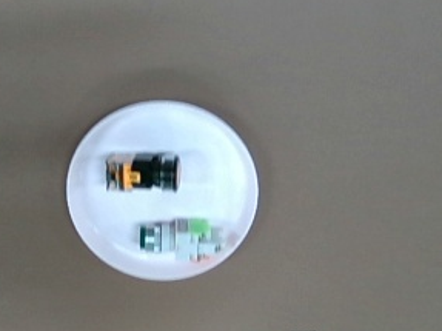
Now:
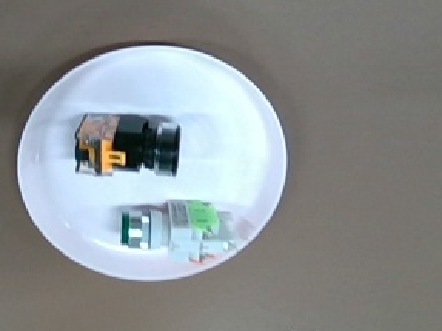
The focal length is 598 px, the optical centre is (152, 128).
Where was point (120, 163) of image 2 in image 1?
[137, 182]
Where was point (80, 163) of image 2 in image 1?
[109, 183]
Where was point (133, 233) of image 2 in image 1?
[148, 239]
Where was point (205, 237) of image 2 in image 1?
[200, 241]
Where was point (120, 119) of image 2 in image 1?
[138, 153]
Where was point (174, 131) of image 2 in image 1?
[173, 160]
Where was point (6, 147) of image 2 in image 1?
[59, 177]
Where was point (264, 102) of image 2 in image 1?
[239, 142]
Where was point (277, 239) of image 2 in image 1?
[260, 249]
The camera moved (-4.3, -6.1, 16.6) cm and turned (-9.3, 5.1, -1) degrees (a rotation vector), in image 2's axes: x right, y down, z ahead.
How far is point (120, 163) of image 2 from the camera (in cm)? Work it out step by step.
In image 1: (137, 182)
Lens distortion: small
With the camera's turn undone = (137, 182) rotated by (9.3, -5.1, 1) degrees = (83, 84)
Shift in y = 84 - 163 = -79 px
Pixels from centre = 84 - 128 = -44 px
Depth = (focal length × move down - pixels from centre × move ahead) / shift = (598 × (-6.1) - (-44) × 16.6) / (-79) = (-3647.8 - (-730.4)) / (-79) = -2917.4 / (-79) = 36.9 cm
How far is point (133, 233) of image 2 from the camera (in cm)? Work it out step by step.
In image 1: (148, 239)
Lens distortion: small
With the camera's turn undone = (148, 239) rotated by (9.3, -5.1, 1) degrees = (94, 140)
Shift in y = 140 - 233 = -93 px
Pixels from centre = 140 - 128 = 12 px
Depth = (focal length × move down - pixels from centre × move ahead) / shift = (598 × (-6.1) - 12 × 16.6) / (-93) = (-3647.8 - 199.2) / (-93) = -3847 / (-93) = 41.4 cm
